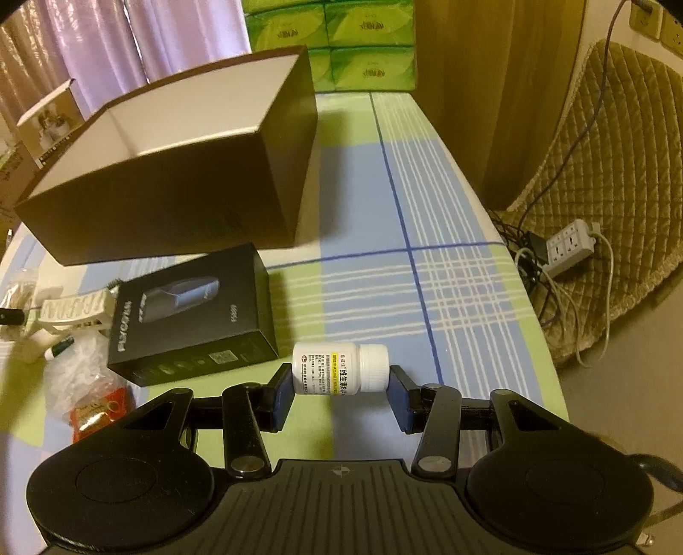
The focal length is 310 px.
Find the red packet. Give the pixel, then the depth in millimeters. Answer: (96,416), 177 millimetres
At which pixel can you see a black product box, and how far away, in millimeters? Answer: (191,307), 202 millimetres
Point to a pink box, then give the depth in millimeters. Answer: no pink box in this image
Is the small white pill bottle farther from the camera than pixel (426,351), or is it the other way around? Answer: pixel (426,351)
